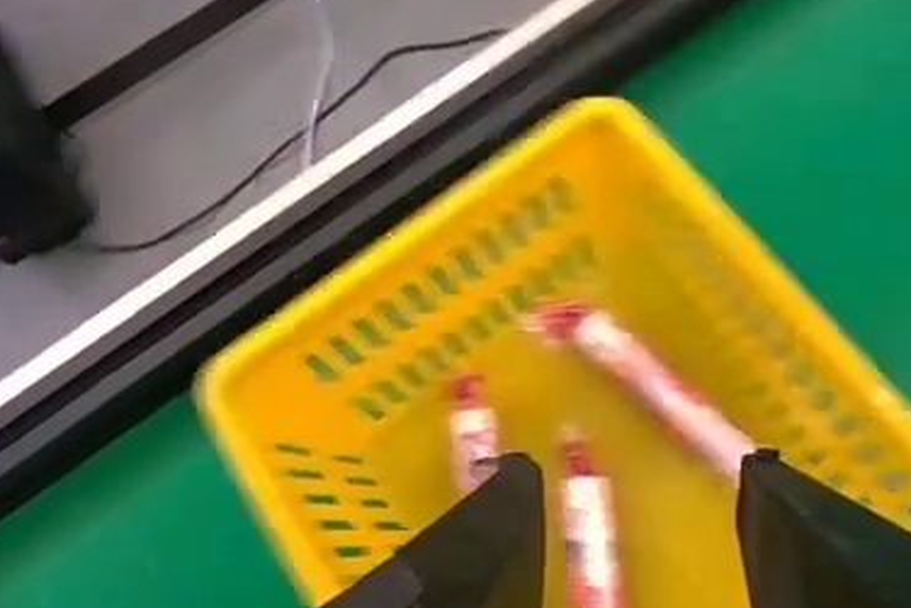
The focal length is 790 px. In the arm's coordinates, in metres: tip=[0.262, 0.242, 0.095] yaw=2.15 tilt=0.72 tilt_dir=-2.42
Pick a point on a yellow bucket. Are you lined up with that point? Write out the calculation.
Yellow bucket: pixel (399, 319)
Spot straight below the gripper: (663, 561)
Offset right in the image ≈ -0.059 m
Offset up in the image ≈ 0.053 m
Image right, in the arm's axes = (cos(yaw), sin(yaw)) = (cos(2.15), sin(2.15)) = (-0.547, 0.837)
Image up, in the arm's axes = (-sin(yaw), cos(yaw)) = (-0.837, -0.547)
Move = offset right × image right + offset up × image up = -0.059 × (-0.547, 0.837) + 0.053 × (-0.837, -0.547) = (-0.012, -0.078) m
Target = tip + move = (0.262, 0.242) + (-0.012, -0.078) = (0.250, 0.164) m
Distance to move = √((-0.012)² + (-0.078)²) = 0.079 m
Lined up (within 0.02 m)? 0.079 ≥ 0.02, so no
